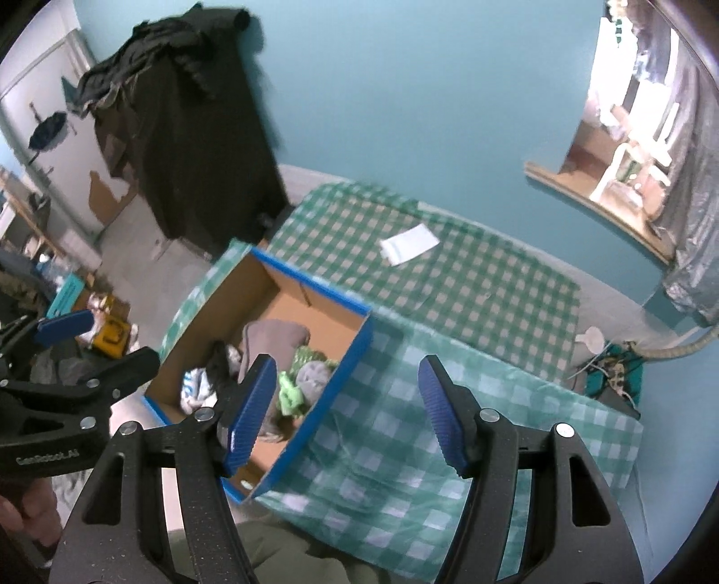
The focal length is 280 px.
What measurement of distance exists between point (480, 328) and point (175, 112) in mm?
1181

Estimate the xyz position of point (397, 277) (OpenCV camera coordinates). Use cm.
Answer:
(15.9, -4.3, 89.3)

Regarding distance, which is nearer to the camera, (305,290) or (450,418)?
(450,418)

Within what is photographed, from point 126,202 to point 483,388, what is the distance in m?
3.131

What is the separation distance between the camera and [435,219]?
3.110ft

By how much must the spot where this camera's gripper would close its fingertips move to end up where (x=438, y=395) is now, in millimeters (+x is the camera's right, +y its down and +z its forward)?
(33, 3, -34)

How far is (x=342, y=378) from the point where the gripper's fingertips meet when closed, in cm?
26.7

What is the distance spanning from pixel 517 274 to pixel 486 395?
630mm

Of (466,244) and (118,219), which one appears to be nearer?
(466,244)

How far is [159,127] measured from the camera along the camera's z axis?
621 millimetres

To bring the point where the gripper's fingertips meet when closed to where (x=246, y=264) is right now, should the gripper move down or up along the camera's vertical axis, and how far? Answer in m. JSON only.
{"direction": "up", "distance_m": 0.079}

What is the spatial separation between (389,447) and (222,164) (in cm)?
104.8

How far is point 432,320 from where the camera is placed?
0.792 metres

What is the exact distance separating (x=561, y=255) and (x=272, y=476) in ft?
3.407

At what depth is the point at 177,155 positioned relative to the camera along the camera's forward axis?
71.5 centimetres

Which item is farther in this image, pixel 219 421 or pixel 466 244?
pixel 466 244

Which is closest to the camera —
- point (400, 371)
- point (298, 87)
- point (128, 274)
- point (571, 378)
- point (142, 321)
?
point (400, 371)

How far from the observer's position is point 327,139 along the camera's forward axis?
3.051 feet

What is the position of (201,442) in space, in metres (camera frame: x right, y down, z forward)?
(-0.042, 0.043, 0.063)

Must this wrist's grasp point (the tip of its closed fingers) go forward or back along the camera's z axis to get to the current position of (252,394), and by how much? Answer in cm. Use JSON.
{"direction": "back", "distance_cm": 4.0}

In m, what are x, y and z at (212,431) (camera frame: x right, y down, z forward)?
(-0.042, 0.043, 0.071)

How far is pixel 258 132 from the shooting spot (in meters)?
0.982

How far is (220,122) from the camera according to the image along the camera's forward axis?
0.798 m

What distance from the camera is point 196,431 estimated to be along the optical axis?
6.6 cm

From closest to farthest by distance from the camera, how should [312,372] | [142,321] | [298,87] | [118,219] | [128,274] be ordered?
[312,372] → [298,87] → [142,321] → [128,274] → [118,219]

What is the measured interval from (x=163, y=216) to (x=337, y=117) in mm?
803

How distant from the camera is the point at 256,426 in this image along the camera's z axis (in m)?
0.088
